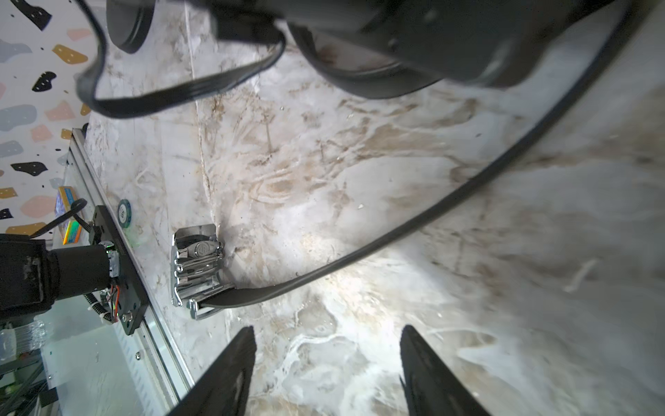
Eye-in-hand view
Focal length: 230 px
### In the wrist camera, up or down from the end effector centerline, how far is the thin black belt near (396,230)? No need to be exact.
Just 1 cm up.

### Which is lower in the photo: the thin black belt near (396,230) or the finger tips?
The finger tips are lower in the photo.

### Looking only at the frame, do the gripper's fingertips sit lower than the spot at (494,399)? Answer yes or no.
No.

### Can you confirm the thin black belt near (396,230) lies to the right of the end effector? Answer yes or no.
Yes

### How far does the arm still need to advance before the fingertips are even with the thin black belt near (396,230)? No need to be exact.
Roughly 6 cm ahead of the tips.

